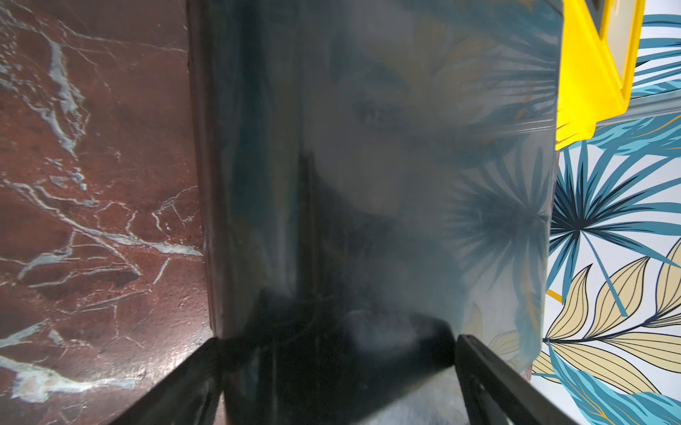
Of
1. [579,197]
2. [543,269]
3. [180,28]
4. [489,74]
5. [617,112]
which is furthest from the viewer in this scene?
[579,197]

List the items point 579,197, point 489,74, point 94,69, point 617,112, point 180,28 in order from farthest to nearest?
point 579,197, point 617,112, point 180,28, point 94,69, point 489,74

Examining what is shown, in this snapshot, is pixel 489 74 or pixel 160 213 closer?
pixel 489 74

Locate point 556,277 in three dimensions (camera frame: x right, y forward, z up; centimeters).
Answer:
(60.0, 65.7, -17.1)

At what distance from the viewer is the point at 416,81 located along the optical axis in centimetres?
9.2

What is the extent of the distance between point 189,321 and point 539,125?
28.9 cm

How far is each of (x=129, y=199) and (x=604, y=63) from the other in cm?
38.7

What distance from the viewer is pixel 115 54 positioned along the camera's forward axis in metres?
0.172

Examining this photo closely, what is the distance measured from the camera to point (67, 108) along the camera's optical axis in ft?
0.530

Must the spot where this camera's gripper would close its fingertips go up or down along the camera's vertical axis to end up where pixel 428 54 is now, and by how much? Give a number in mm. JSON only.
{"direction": "up", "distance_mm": 109}

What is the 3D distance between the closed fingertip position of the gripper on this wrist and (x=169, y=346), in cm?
18.8

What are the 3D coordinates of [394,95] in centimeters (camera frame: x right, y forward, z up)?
(2.0, 8.7, 4.0)

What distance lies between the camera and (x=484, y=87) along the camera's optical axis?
0.370 ft

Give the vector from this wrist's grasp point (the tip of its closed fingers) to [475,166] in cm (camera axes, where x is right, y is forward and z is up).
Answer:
(6.4, 1.8, 7.1)

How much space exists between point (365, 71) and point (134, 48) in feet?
0.660

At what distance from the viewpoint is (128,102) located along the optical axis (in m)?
0.178

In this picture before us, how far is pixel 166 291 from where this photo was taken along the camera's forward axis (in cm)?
19.8

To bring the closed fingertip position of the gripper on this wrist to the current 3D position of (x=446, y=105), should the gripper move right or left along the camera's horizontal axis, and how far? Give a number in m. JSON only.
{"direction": "right", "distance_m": 0.046}

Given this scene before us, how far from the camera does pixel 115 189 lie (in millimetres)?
177

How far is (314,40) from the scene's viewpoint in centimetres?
7.1

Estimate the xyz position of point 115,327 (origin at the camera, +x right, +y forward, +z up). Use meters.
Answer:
(-0.172, 0.182, -0.083)

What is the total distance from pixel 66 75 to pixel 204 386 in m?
0.215

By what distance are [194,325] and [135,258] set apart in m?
0.073

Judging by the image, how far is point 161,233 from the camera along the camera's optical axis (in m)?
0.194

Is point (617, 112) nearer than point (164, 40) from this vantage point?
No

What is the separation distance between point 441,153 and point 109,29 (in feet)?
0.786
